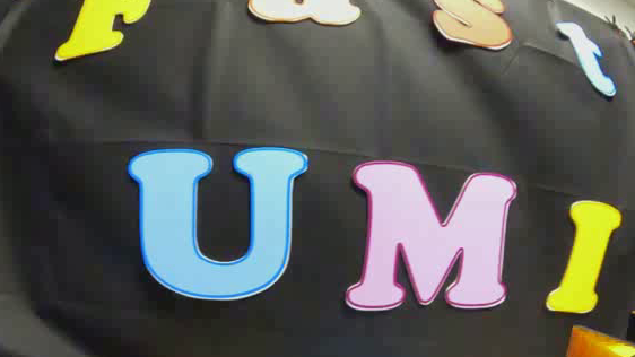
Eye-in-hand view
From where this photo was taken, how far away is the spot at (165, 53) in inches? 28.8
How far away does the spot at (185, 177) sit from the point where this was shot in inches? 26.3
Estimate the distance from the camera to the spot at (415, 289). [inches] 26.1
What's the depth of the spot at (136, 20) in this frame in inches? 29.5
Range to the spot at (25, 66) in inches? 27.9
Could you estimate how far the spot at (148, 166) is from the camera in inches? 26.3
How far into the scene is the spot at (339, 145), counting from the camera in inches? 27.8
